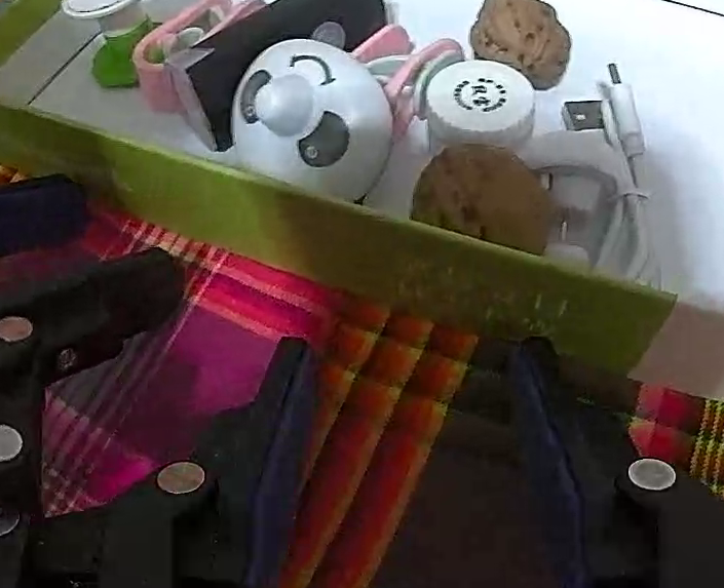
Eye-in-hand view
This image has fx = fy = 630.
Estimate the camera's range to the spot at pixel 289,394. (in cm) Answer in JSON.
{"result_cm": 10.6}
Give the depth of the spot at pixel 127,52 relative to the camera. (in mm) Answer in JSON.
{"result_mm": 180}
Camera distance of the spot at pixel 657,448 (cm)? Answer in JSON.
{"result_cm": 11.8}
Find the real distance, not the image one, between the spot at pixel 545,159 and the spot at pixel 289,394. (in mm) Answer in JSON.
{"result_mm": 76}
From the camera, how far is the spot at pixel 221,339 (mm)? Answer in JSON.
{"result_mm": 144}
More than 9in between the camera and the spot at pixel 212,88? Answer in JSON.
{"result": false}
